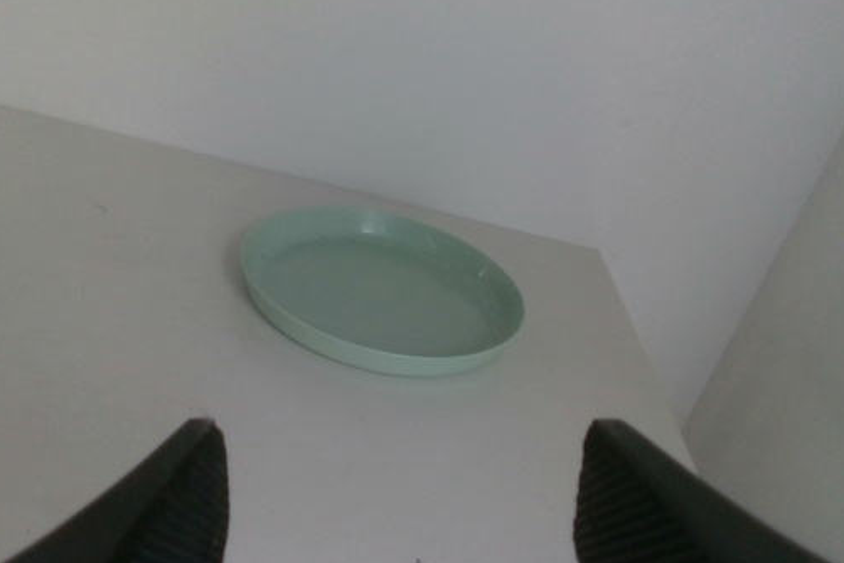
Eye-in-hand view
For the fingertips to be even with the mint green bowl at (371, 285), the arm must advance 14.9 in.
